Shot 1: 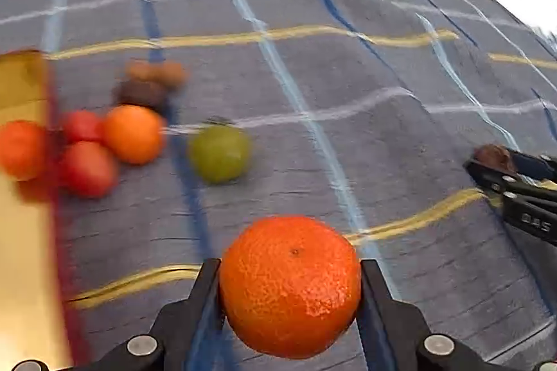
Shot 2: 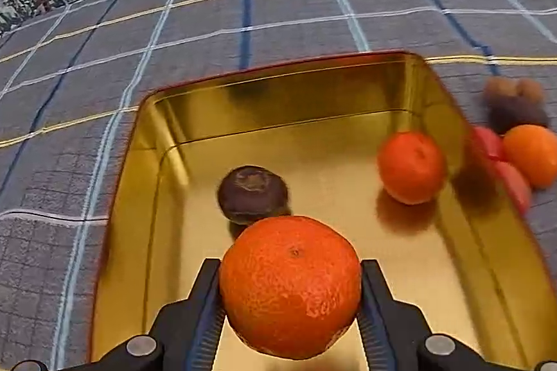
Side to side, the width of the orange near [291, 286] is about 3.7 centimetres.
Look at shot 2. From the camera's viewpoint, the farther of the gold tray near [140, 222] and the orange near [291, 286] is the gold tray.
